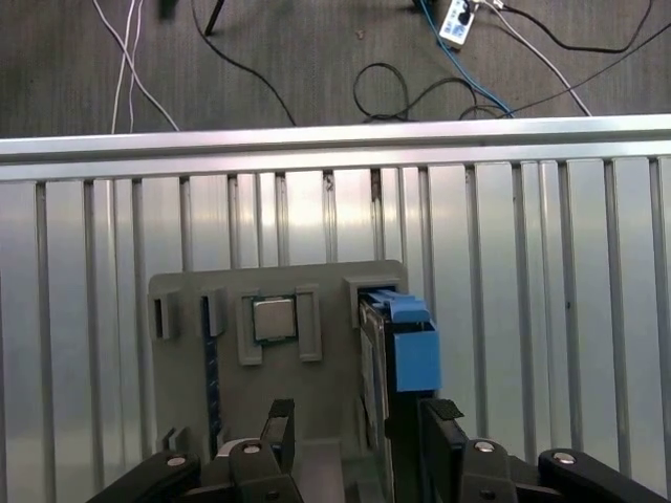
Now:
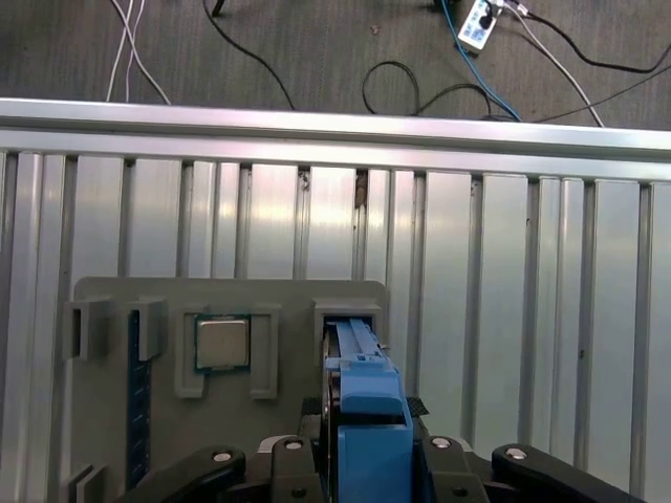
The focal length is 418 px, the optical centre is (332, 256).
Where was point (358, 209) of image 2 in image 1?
[374, 202]
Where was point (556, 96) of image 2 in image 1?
[537, 82]
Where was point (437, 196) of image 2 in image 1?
[438, 185]
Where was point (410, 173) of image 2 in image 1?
[414, 168]
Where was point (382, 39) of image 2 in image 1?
[367, 42]
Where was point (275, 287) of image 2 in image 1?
[313, 270]
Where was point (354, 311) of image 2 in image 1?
[380, 283]
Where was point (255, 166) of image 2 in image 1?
[287, 173]
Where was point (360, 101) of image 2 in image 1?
[352, 103]
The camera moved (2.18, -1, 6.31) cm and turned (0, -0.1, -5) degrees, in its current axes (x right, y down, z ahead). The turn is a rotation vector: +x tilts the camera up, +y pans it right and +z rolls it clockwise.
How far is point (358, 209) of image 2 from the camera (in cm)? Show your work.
Same point in image 1: (374, 202)
Lens distortion: small
Without the rotation = (374, 202) rotated by (0, 0.1, 5) degrees = (379, 206)
Shift in x = 379 - 358 = 21 px
Pixels from centre = 379 - 332 = 47 px
Depth = (focal length × move right - pixels from centre × move ahead) / shift = (418 × 2.18 - 47 × 6.31) / 21 = (911.24 - 296.57) / 21 = 614.67 / 21 = 29.3 cm
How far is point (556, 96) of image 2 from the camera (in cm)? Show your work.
Same point in image 1: (537, 82)
Lens distortion: small
Without the rotation = (537, 82) rotated by (0, 0.1, 5) degrees = (552, 100)
Shift in x = 552 - 556 = -4 px, too small to triangulate
Depth ≈ 115.7 cm
